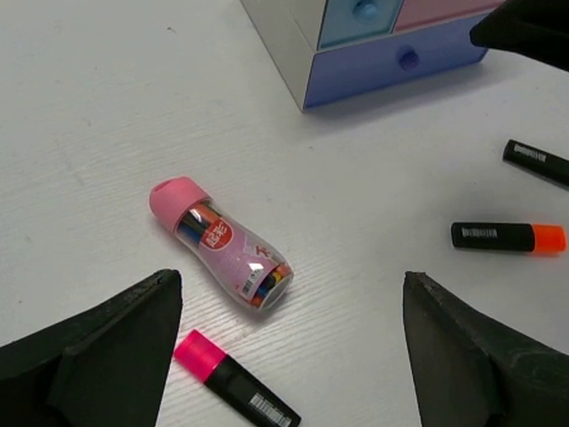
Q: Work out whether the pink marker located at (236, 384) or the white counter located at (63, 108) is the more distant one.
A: white counter
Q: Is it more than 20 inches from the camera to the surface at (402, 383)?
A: no
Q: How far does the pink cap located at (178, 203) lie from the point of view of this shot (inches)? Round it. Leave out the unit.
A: 16
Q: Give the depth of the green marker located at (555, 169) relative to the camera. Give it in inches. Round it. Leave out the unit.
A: 19
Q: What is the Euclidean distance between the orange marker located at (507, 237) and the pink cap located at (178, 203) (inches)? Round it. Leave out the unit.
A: 11
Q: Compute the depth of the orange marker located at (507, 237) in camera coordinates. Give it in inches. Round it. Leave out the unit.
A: 17
